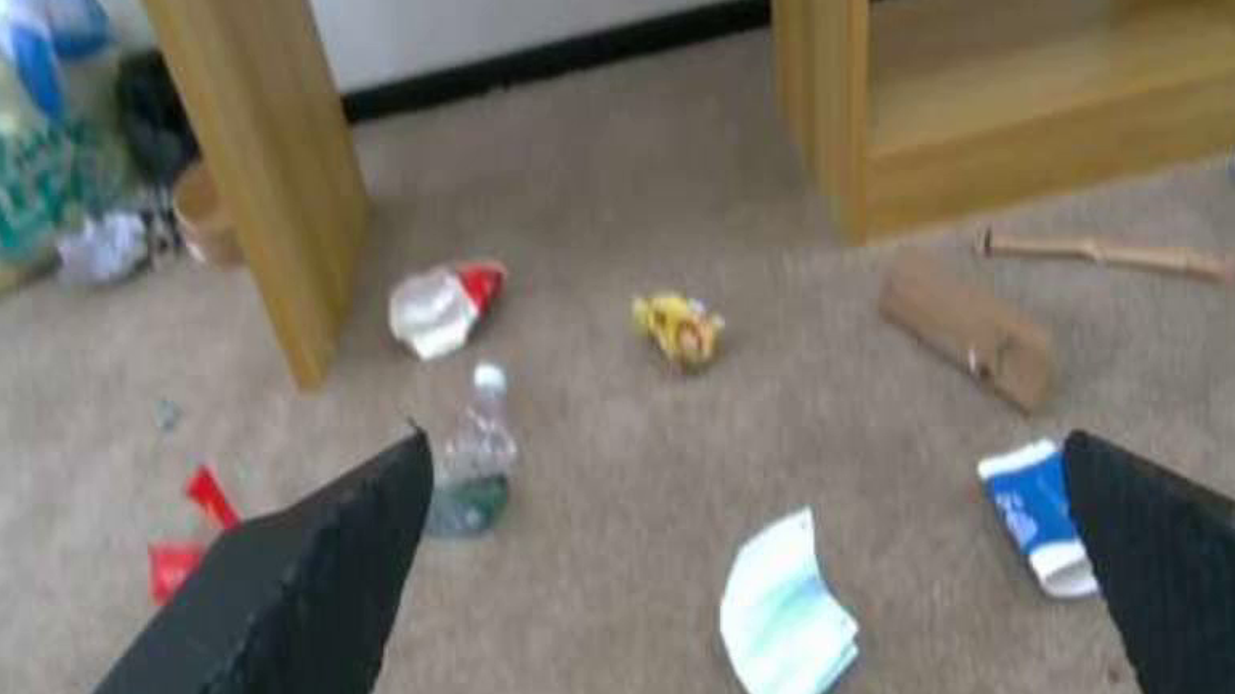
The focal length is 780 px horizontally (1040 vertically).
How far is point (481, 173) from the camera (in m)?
1.214
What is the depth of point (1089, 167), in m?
0.942
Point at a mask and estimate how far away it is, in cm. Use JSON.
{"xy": [785, 617], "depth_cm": 59.2}
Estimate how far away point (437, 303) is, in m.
0.910
